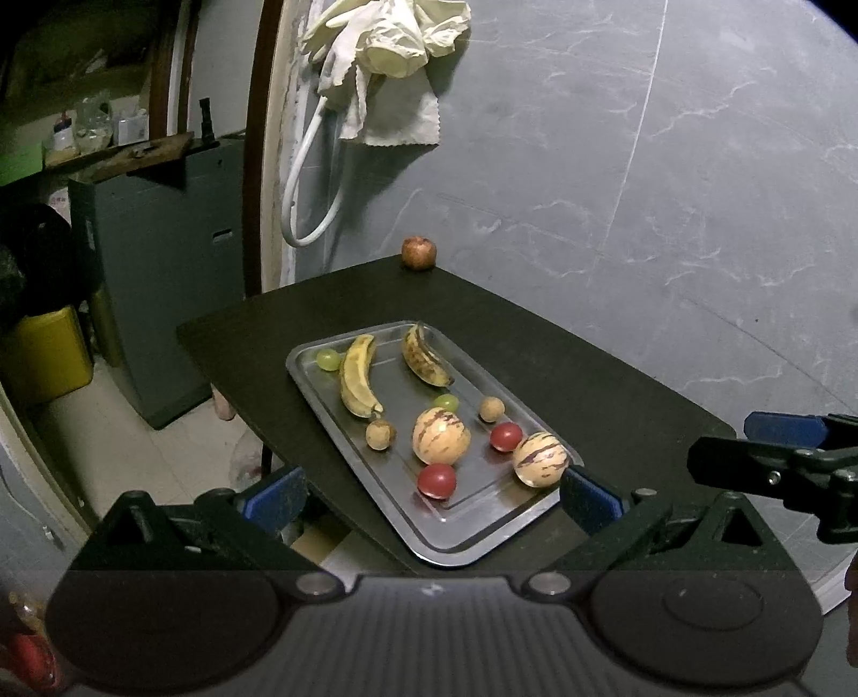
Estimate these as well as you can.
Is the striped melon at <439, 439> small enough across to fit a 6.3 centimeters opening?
yes
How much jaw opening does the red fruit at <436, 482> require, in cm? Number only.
3.3
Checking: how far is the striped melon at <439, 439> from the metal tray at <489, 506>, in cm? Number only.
7.7
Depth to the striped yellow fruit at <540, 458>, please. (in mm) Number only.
340
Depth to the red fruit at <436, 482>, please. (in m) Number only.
0.323
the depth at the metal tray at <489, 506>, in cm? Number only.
33.8
